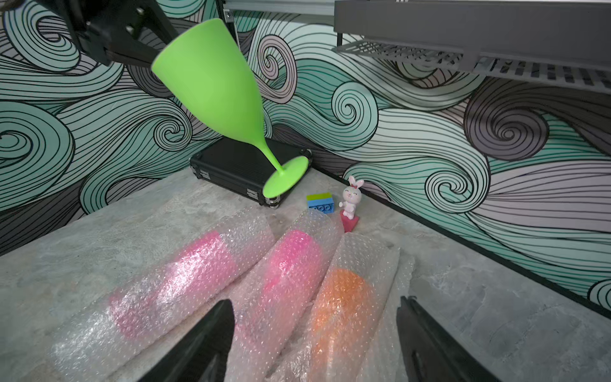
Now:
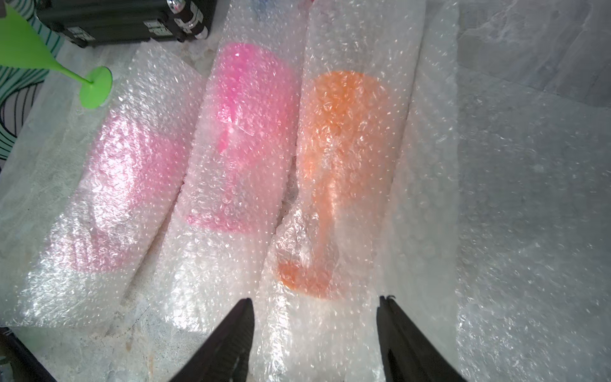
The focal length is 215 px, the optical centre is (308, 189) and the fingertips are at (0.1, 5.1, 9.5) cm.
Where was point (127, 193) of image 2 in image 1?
[191, 283]
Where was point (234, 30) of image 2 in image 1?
[303, 226]
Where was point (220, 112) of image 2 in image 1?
[281, 263]
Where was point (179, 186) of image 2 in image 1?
[218, 292]
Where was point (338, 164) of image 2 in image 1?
[339, 324]
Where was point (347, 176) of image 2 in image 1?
[343, 335]
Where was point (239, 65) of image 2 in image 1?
[301, 244]
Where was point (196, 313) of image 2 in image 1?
out of view
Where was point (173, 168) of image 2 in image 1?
[224, 278]
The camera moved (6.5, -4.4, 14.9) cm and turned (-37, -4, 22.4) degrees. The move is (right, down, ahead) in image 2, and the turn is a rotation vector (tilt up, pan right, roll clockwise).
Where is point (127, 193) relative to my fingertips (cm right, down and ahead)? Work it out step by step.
In image 1: (191, 283)
Lens distortion: small
With the camera's turn undone = (191, 283) rotated by (37, 4, -22.4) degrees = (234, 170)
Disparity in x = 234 - 127 = 107 px
Pixels from centre = 234 - 308 = -74 px
Depth = (focal length * move right - pixels from centre * move ahead) / disparity = (215 * 6.5 - (-74) * 14.9) / 107 = (1397.5 - (-1102.6)) / 107 = 2500.1 / 107 = 23.4 cm
Right of the camera: about -19.9 cm
Down from the camera: about 0.4 cm
From the fingertips = (right, down, depth) - fingertips = (-19.9, 0.4, 23.4) - (0.1, 5.1, 9.5) = (-20.0, -4.7, 13.9) cm
Between the fingers? no
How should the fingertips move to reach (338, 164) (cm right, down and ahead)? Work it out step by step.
In image 1: (339, 324)
Lens distortion: small, but non-square pixels can throw off triangulation
Depth: about 17.5 cm
Right of the camera = (x - centre x) * depth / focal length = (338 - 308) * 17.5 / 215 = 2.4 cm
Down from the camera = (y - centre y) * depth / focal length = (164 - 189) * 17.5 / 215 = -2.0 cm
From the fingertips = (right, down, depth) - fingertips = (2.4, -2.0, 17.5) - (0.1, 5.1, 9.5) = (2.3, -7.1, 8.0) cm
Between the fingers? no
